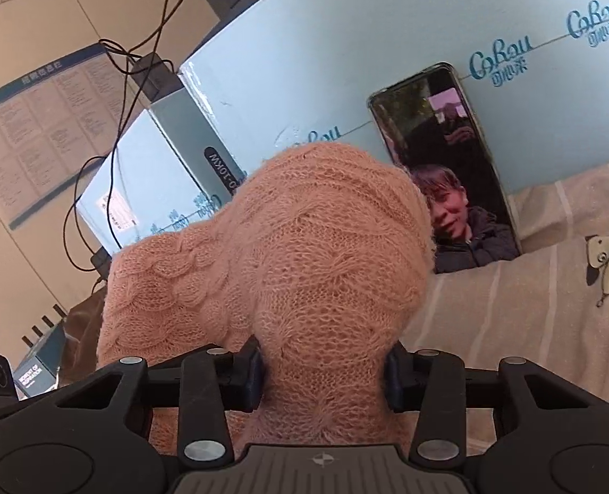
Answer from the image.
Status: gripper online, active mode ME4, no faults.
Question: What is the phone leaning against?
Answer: The phone is leaning against a large light blue box.

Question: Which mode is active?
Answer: Mode ME4

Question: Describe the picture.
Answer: A black gripper is at a pink cable-knit item, with a phone showing a video call leaning against a light blue box behind it on striped fabric.

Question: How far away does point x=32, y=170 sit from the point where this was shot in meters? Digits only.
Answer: 1.856

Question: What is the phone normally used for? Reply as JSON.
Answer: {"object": "phone", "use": "making calls and video chatting"}

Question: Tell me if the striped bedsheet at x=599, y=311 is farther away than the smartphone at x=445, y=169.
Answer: nope

